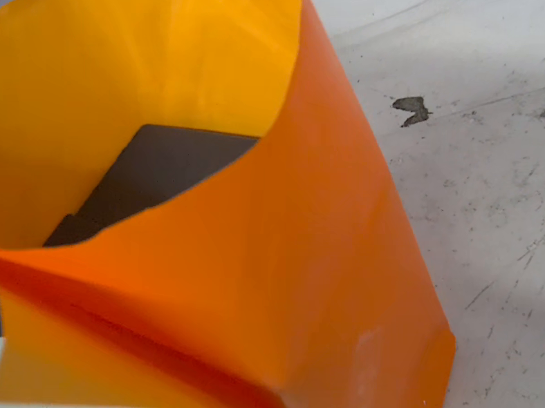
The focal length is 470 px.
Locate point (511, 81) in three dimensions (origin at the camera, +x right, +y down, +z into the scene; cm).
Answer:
(16.4, -7.9, 30.1)

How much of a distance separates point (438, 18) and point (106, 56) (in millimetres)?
302

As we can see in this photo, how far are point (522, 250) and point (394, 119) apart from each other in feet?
0.430

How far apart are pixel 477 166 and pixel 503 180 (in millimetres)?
19

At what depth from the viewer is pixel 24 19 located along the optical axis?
13.6 cm

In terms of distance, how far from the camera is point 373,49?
38.3 cm

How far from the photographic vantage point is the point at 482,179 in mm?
275

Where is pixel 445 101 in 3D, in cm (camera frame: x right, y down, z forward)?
(12.4, -6.9, 31.9)

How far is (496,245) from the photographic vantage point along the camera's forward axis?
250mm

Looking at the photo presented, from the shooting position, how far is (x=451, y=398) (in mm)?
222

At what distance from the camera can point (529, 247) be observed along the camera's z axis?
241 mm

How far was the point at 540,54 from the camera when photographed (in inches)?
11.85

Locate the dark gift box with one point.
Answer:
[161,172]

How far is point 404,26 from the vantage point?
1.249ft
